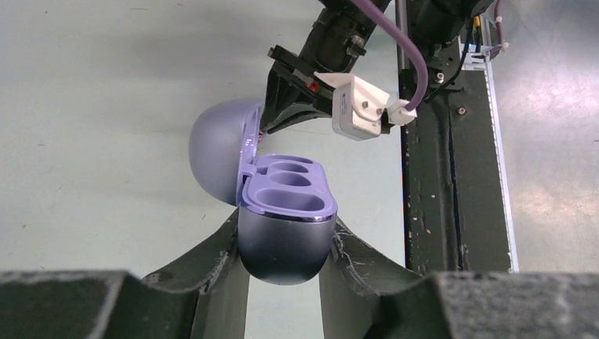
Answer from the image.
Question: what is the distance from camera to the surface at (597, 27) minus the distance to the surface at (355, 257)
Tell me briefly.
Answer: Just about 43.7 centimetres.

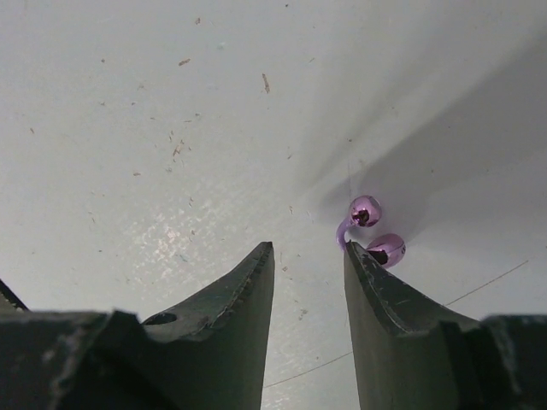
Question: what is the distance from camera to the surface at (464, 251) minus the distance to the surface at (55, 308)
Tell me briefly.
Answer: Just about -12.1 centimetres.

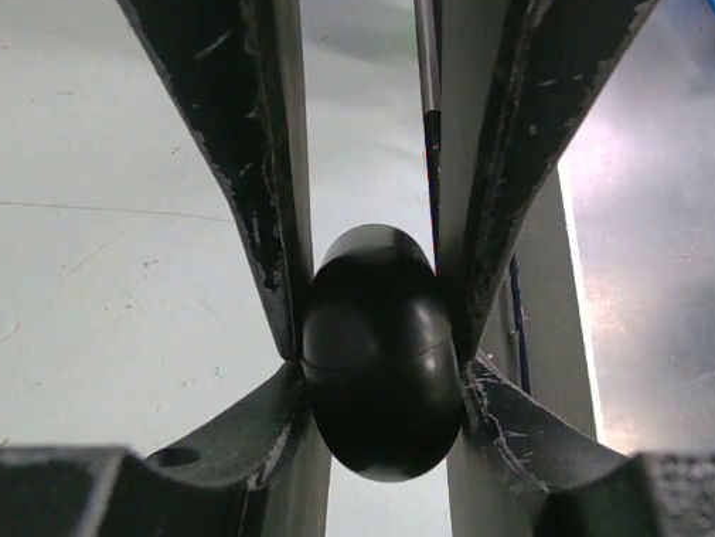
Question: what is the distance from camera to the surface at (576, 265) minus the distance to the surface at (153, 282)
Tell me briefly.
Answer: Just about 13.2 centimetres.

